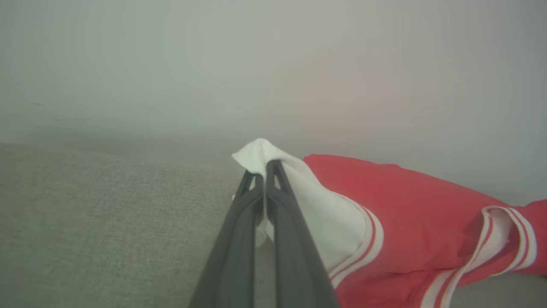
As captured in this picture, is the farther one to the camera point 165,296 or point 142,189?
point 142,189

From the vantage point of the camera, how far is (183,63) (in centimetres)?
28.3

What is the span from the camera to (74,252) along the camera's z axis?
0.137 metres

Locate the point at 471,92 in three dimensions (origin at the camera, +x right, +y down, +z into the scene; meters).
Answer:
(0.287, -0.079, 0.285)

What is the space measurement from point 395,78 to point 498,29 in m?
0.126

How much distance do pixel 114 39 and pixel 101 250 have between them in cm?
26.3

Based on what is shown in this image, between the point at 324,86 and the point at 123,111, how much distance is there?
12.74 inches

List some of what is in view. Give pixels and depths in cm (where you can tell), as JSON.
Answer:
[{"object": "garment", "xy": [410, 201]}, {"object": "plain pale wall", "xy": [171, 64], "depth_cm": 28.5}]

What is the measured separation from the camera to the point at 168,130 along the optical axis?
0.361 meters

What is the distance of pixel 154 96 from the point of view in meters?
0.319

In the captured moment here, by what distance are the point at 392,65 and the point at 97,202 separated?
0.354 m

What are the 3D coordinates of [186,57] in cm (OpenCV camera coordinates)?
(-11.3, -12.1, 27.8)

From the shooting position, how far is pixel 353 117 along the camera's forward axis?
325 mm

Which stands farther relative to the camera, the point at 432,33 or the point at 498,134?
the point at 498,134

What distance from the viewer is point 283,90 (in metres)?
0.302

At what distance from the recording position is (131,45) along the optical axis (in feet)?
0.886

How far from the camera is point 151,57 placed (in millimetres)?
280

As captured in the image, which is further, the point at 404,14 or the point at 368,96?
the point at 368,96
